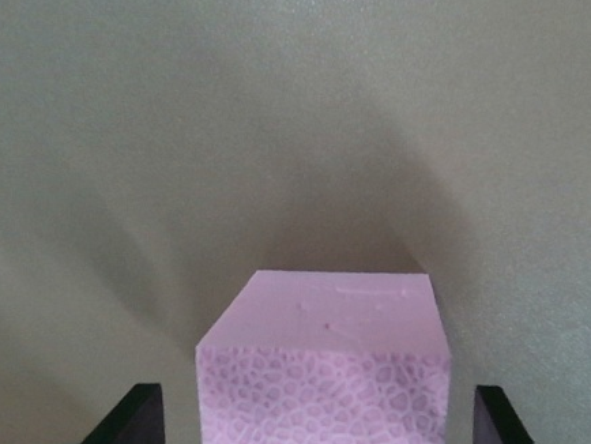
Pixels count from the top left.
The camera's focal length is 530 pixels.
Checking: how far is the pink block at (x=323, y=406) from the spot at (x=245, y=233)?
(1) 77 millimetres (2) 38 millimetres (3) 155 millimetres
(1)

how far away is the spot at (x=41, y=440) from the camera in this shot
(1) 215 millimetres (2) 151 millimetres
(1)

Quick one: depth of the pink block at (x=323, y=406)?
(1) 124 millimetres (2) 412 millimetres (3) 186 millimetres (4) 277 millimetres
(1)

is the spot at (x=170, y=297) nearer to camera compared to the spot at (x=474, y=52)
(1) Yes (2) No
(2)

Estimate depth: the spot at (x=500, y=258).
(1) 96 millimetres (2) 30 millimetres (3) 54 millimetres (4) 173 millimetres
(4)

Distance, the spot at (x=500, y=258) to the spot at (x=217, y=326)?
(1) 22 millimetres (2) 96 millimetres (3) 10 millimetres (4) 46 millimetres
(2)

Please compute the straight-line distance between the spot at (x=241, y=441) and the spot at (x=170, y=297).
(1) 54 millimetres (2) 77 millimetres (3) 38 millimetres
(2)

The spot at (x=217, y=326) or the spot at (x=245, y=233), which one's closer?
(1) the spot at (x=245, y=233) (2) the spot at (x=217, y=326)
(2)

